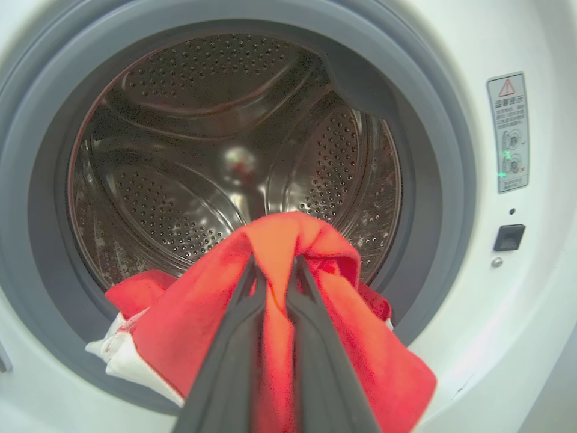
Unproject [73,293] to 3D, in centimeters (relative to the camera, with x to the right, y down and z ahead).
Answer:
(-15.9, 5.7, 20.7)

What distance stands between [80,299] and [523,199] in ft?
1.110

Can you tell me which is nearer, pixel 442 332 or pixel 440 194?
pixel 440 194

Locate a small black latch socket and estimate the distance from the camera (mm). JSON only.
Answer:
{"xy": [509, 238], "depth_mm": 228}

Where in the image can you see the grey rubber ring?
[431, 180]

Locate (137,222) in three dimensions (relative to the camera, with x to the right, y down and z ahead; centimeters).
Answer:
(-26.1, 1.0, 49.2)

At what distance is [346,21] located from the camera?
0.145 metres

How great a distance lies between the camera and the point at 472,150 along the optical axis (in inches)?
7.53

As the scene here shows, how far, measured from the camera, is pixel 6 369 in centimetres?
19.2

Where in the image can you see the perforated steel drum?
(228,150)

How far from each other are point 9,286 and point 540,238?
373 millimetres

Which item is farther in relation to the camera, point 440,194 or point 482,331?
point 482,331

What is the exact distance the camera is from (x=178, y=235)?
0.517 m

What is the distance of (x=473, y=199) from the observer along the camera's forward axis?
208mm

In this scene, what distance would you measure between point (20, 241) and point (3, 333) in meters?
0.078

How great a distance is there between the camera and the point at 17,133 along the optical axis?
0.452 feet

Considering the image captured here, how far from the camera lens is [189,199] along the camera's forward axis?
508mm

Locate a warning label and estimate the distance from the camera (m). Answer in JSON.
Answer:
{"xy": [508, 132], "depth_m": 0.191}

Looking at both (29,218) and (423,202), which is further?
(423,202)

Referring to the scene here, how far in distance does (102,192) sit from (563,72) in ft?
1.733

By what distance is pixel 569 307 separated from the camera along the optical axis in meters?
0.246
